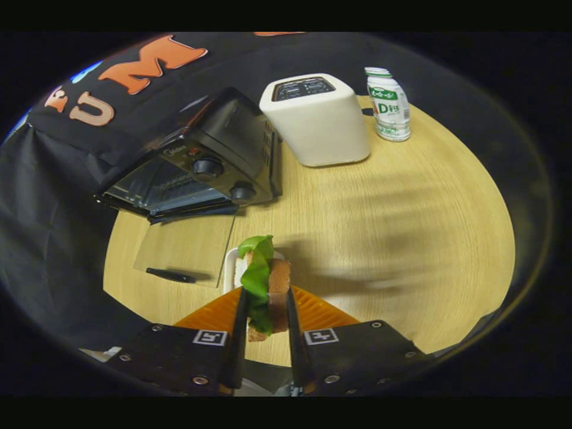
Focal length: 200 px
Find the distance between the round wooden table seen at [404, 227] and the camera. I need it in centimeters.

The depth of the round wooden table seen at [404, 227] is 22.7 cm.

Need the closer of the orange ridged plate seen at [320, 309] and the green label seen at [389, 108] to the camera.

Checking the orange ridged plate seen at [320, 309] against the green label seen at [389, 108], the one with less depth is the orange ridged plate.

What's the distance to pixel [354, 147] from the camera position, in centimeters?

In this image, the depth of pixel [354, 147] is roughly 26.0 cm.

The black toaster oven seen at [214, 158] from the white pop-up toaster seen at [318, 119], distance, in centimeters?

A straight line from the black toaster oven seen at [214, 158] to the white pop-up toaster seen at [318, 119] would be 13.9 cm long.

